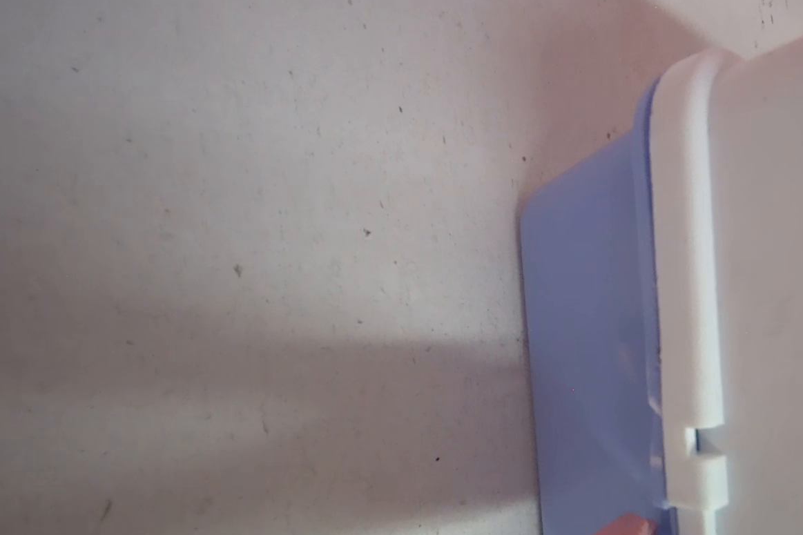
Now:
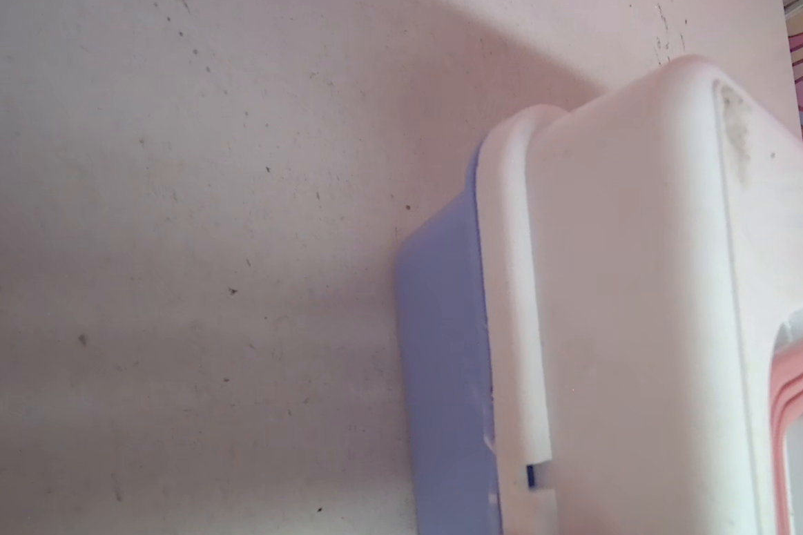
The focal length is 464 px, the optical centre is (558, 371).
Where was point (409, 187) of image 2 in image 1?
[525, 137]
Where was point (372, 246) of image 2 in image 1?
[491, 196]
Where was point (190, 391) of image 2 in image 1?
[328, 329]
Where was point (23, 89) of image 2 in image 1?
[190, 12]
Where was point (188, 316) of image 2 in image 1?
[328, 254]
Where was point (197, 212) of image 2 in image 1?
[337, 149]
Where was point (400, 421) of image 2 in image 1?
[510, 377]
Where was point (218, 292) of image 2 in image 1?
[354, 232]
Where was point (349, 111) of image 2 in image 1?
[474, 53]
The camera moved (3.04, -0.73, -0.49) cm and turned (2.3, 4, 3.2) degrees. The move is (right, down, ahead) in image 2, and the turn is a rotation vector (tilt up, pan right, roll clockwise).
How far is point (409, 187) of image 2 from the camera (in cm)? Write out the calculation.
Match in image 1: (525, 137)
Lens distortion: small, but non-square pixels can throw off triangulation
Depth by eye: about 18.7 cm
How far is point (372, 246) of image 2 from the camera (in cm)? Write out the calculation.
Match in image 1: (491, 196)
Lens distortion: small, but non-square pixels can throw off triangulation
Depth by eye: about 17.4 cm
